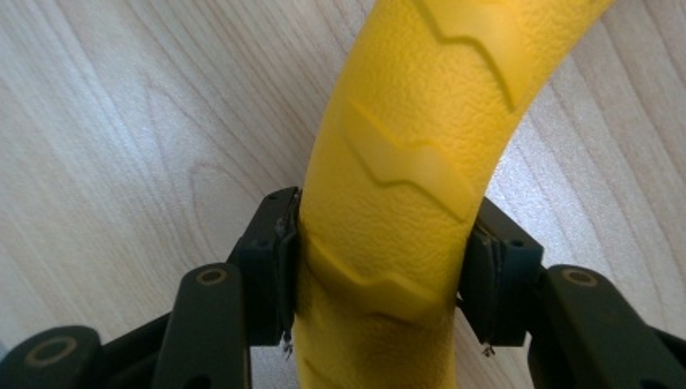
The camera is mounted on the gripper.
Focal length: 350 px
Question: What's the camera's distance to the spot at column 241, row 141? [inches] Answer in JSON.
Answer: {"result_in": 4.2}

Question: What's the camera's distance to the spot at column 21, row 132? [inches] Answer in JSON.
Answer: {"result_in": 4.3}

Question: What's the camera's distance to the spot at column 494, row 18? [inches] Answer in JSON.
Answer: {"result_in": 2.1}

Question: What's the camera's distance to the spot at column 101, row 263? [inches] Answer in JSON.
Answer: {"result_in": 4.7}

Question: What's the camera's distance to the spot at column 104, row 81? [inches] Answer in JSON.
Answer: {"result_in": 4.2}

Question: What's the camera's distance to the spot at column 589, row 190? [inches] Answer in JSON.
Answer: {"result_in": 4.1}

